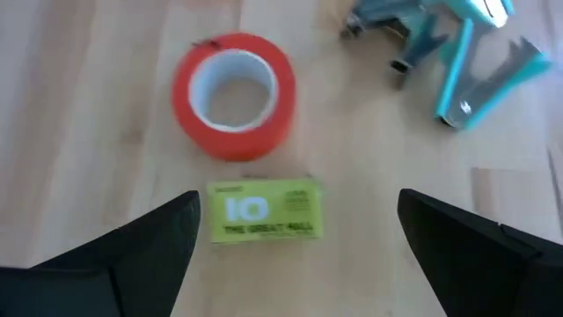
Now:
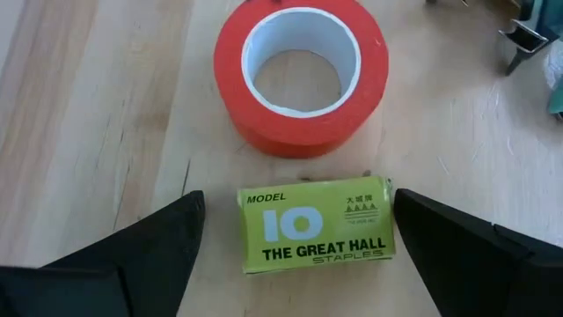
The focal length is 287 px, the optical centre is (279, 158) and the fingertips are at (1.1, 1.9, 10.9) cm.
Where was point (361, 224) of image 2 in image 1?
[296, 211]
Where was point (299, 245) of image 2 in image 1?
[251, 224]
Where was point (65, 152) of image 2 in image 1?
[66, 164]
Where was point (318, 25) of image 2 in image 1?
[246, 62]
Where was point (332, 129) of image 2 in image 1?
[259, 140]
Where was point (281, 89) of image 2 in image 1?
[223, 109]
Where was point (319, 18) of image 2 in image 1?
[247, 57]
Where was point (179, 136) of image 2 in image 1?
[152, 147]
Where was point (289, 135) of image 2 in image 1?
[227, 145]
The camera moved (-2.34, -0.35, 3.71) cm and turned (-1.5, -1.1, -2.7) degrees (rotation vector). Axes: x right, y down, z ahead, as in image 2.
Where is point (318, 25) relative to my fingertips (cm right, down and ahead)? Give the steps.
Same point in image 1: (246, 62)
Lens distortion: small
Corrected for the turn = (246, 62) rotated by (1.5, 1.1, 2.7) degrees = (256, 52)
Parallax in x = 256 − 318 = -62 px
Pixels from centre = 256 − 279 = -23 px
Depth = (focal length × move right − pixels from centre × move ahead) ÷ parallax = (287 × (-2.34) − (-23) × 3.71) ÷ (-62) = (-671.58 − (-85.33)) ÷ (-62) = -586.25 ÷ (-62) = 9.5 cm
Right of the camera = (x − centre x) × depth ÷ focal length = (318 − 279) × 9.5 ÷ 287 = 1.3 cm
Down from the camera = (y − centre y) × depth ÷ focal length = (25 − 158) × 9.5 ÷ 287 = -4.4 cm
Offset = (right, down, depth) − fingertips = (1.3, -4.4, 9.5) − (1.1, 1.9, 10.9) = (0.2, -6.3, -1.4) cm
Between the fingers? no
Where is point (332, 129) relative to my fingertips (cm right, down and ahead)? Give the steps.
Same point in image 1: (259, 140)
Lens distortion: small
Corrected for the turn = (259, 140) rotated by (1.5, 1.1, 2.7) degrees = (266, 132)
Parallax in x = 266 − 332 = -66 px
Pixels from centre = 266 − 279 = -13 px
Depth = (focal length × move right − pixels from centre × move ahead) ÷ parallax = (287 × (-2.34) − (-13) × 3.71) ÷ (-66) = (-671.58 − (-48.23)) ÷ (-66) = -623.35 ÷ (-66) = 9.4 cm
Right of the camera = (x − centre x) × depth ÷ focal length = (332 − 279) × 9.4 ÷ 287 = 1.7 cm
Down from the camera = (y − centre y) × depth ÷ focal length = (129 − 158) × 9.4 ÷ 287 = -0.9 cm
Offset = (right, down, depth) − fingertips = (1.7, -0.9, 9.4) − (1.1, 1.9, 10.9) = (0.6, -2.8, -1.5) cm
Between the fingers? no
